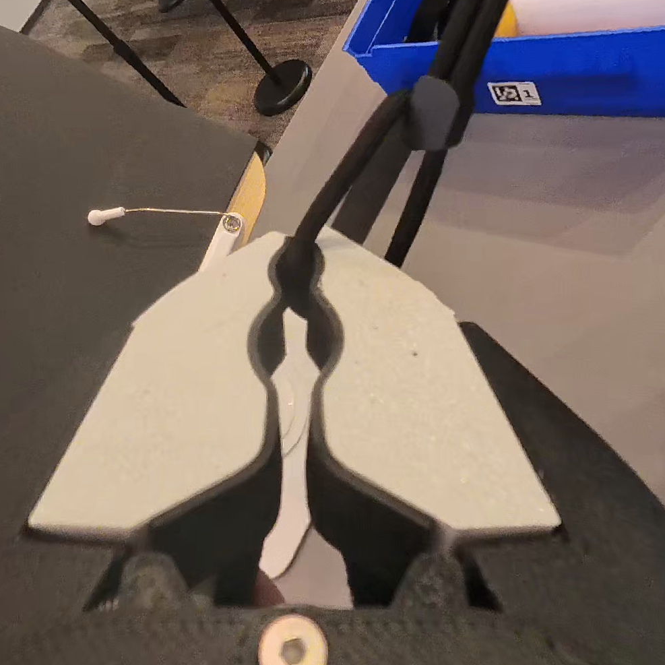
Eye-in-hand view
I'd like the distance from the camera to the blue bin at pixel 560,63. Around 0.399 m.
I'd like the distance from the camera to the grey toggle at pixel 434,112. Around 0.107 m.
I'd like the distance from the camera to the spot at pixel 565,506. Around 0.070 m.
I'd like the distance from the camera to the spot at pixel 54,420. Around 0.076 m.
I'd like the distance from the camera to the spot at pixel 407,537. Around 0.068 m.
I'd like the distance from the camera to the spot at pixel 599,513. Around 0.070 m.
